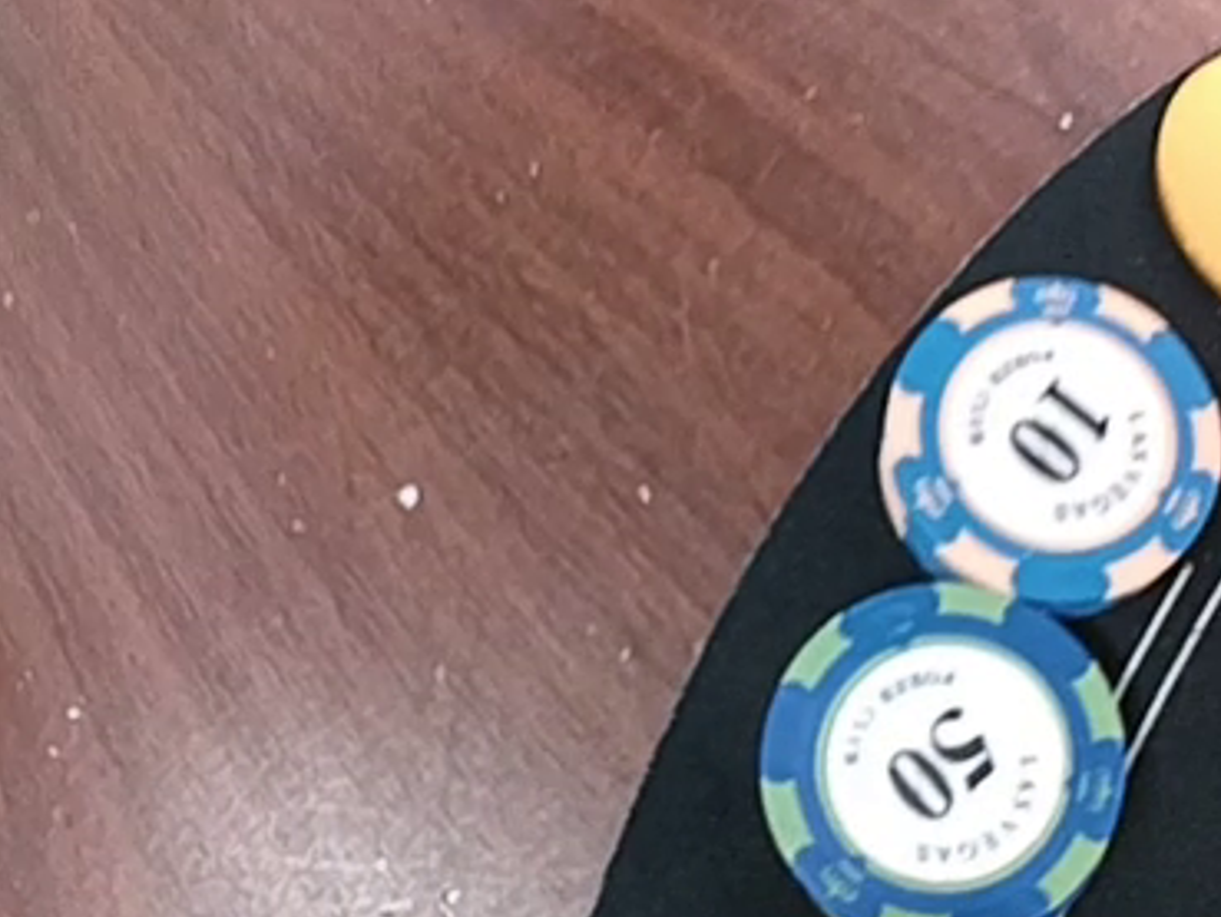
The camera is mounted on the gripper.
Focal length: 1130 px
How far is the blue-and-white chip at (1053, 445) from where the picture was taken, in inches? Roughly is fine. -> approx. 5 in
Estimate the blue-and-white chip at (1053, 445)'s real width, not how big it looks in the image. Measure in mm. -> approx. 40 mm
